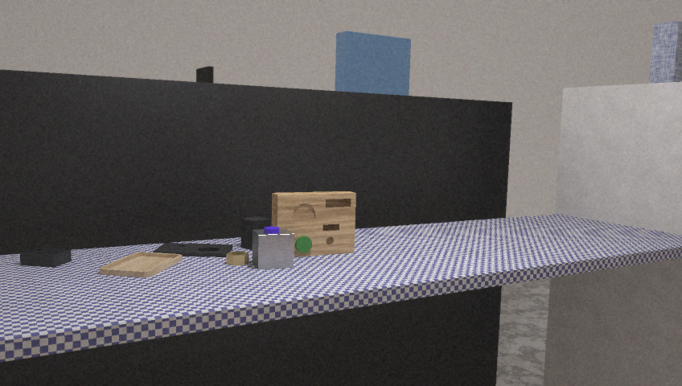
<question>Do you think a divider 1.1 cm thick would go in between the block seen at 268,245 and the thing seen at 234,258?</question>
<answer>No.</answer>
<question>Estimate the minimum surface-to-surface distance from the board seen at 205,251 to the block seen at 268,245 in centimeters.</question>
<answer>7.5</answer>
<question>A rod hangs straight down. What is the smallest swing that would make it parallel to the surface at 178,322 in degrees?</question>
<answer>0</answer>
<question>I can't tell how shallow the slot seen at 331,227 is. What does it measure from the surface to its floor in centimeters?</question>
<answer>2.8</answer>
